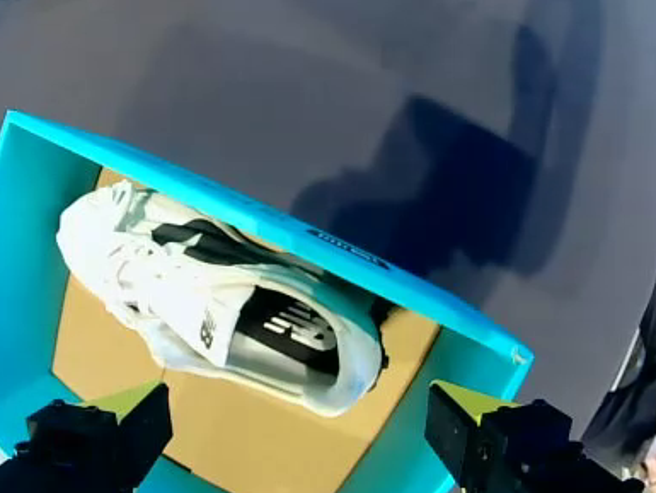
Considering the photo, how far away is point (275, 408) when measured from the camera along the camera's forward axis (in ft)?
1.007

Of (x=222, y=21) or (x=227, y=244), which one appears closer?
(x=227, y=244)

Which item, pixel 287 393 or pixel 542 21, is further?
pixel 542 21

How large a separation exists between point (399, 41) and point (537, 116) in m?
0.148

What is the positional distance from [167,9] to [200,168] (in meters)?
0.195

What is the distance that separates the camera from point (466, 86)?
0.946 feet

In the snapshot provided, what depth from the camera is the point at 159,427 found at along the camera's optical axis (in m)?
0.088

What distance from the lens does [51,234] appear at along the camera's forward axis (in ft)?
0.879

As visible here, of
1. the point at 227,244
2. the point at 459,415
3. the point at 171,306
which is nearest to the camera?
the point at 459,415

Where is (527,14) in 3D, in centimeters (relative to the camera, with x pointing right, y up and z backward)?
(21.6, 24.3, -27.9)

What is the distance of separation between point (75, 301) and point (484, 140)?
43.7 centimetres

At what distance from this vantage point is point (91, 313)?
0.314m

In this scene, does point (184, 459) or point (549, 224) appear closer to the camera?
point (549, 224)

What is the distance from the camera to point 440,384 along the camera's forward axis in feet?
0.325

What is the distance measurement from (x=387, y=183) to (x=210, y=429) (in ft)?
0.939

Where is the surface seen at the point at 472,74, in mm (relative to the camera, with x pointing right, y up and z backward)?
(136, 158, -287)

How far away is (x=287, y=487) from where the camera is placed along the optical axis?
1.019 feet

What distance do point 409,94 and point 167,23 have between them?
260mm

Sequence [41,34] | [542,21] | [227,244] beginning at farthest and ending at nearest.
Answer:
[41,34]
[542,21]
[227,244]

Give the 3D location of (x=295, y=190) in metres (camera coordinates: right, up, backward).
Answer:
(-0.027, 0.048, -0.302)

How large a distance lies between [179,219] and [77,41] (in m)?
0.305

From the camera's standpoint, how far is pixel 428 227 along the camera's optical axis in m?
0.297

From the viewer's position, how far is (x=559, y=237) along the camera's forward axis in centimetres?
28.9
